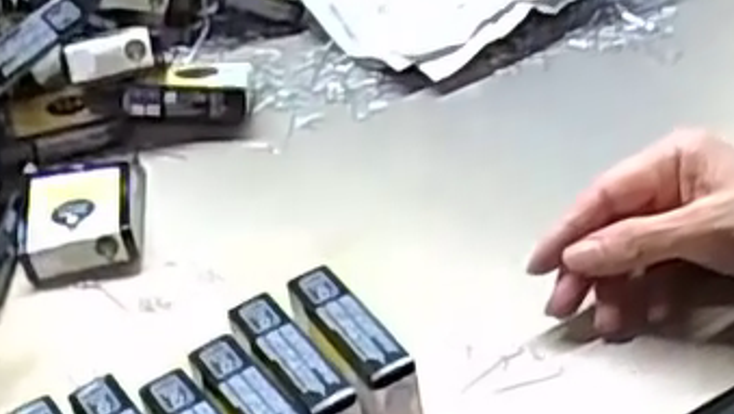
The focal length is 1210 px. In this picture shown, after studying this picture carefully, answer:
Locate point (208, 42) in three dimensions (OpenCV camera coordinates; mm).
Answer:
(-97, -101, 755)

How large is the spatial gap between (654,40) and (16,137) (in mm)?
366

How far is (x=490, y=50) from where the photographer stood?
70.4 centimetres

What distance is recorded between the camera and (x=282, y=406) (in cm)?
41.6

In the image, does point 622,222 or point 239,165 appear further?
point 239,165

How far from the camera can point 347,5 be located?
2.421 feet

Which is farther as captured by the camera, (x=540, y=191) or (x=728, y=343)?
(x=540, y=191)

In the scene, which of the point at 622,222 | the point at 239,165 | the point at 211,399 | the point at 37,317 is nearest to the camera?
the point at 211,399

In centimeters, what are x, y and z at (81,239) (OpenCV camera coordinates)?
(-13.8, 1.6, 58.2)

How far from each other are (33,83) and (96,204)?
0.465 ft

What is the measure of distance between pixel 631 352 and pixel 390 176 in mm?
206

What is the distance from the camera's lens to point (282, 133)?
2.215ft

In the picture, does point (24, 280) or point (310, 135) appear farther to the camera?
point (310, 135)

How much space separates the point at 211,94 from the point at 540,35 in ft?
0.66

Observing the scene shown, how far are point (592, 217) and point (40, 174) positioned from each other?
28.9 cm

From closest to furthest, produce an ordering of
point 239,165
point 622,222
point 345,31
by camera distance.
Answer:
point 622,222
point 239,165
point 345,31

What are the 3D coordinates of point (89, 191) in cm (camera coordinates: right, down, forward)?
(-14.1, -0.7, 61.8)

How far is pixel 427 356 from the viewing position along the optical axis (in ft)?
2.16

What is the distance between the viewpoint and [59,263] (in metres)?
0.57

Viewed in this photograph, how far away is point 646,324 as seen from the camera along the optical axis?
1.675ft

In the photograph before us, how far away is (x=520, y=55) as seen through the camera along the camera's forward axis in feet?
2.33

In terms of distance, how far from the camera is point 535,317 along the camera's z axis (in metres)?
0.66
